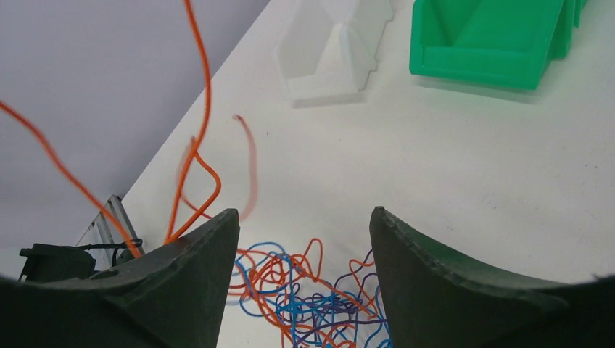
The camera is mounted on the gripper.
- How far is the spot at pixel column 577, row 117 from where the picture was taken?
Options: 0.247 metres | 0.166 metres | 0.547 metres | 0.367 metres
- 0.247 metres
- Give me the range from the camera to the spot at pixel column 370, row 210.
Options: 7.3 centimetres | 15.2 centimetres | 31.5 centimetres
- 31.5 centimetres
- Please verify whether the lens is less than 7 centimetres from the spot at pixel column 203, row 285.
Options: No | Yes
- No
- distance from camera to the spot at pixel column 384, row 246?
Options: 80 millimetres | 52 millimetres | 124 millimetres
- 124 millimetres
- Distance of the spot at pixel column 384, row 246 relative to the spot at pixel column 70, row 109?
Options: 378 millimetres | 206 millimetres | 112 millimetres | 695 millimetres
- 695 millimetres
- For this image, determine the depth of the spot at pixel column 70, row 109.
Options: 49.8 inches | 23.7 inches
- 23.7 inches
